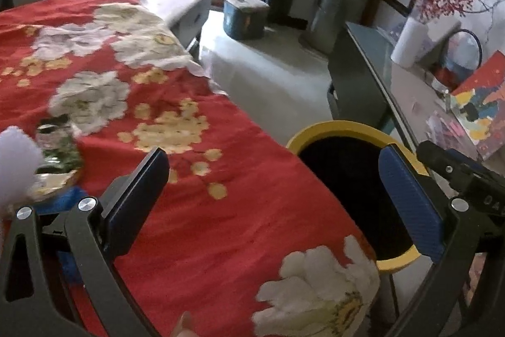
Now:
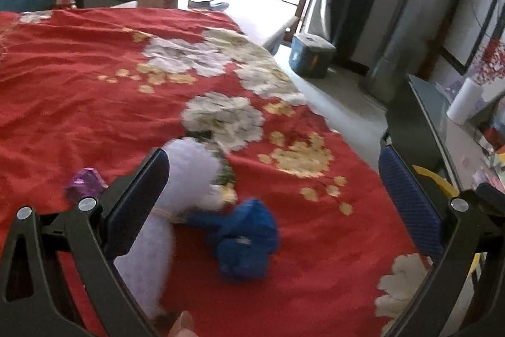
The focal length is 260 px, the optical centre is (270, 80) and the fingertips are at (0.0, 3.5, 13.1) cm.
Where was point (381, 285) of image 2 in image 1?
[262, 295]
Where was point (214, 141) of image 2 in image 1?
[68, 125]
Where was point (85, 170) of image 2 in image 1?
out of view
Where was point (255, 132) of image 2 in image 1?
[118, 107]
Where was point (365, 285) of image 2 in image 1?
[239, 295]
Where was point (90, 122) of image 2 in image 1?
out of view
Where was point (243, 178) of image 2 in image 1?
[91, 163]
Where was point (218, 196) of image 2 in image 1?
[44, 186]
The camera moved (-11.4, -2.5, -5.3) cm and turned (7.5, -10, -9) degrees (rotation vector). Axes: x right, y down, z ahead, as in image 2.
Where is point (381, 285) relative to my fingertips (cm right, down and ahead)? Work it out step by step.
Match in image 1: (262, 295)
Lens distortion: too large to triangulate
Estimated depth ≈ 17.2 cm
Right of the camera ≈ 10.6 cm
Down from the camera ≈ 19.5 cm
From the fingertips = (right, down, depth) - fingertips = (10.6, 19.5, 17.2) - (0.0, 3.5, 13.1) = (10.6, 16.0, 4.1) cm
Would the fingertips close on that exact spot? no
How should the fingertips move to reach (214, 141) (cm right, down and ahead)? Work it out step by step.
Match in image 1: (68, 125)
Lens distortion: too large to triangulate
Estimated depth ≈ 28.5 cm
Right of the camera ≈ -6.4 cm
Down from the camera ≈ 6.9 cm
From the fingertips = (right, down, depth) - fingertips = (-6.4, 6.9, 28.5) - (0.0, 3.5, 13.1) = (-6.4, 3.4, 15.4) cm
Would the fingertips close on that exact spot? no
